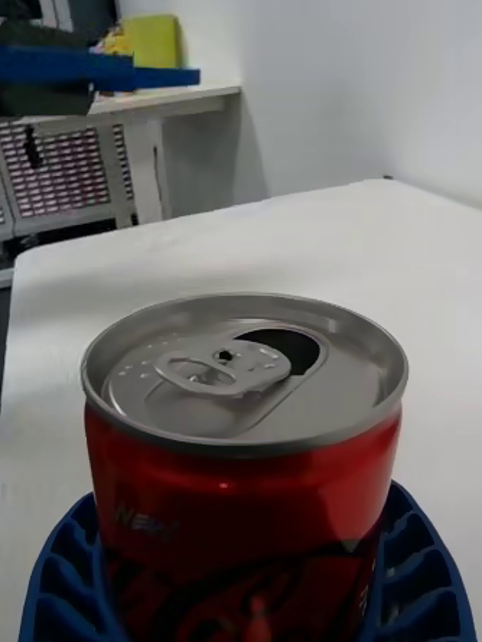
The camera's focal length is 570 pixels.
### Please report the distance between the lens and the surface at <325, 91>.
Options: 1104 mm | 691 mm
1104 mm

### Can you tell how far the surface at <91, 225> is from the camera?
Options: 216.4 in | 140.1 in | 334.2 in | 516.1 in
140.1 in

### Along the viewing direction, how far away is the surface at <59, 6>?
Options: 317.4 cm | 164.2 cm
317.4 cm

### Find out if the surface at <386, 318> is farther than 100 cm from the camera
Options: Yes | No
No

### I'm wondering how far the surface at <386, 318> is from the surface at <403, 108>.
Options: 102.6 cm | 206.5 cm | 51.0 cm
51.0 cm

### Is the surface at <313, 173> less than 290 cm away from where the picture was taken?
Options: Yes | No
Yes

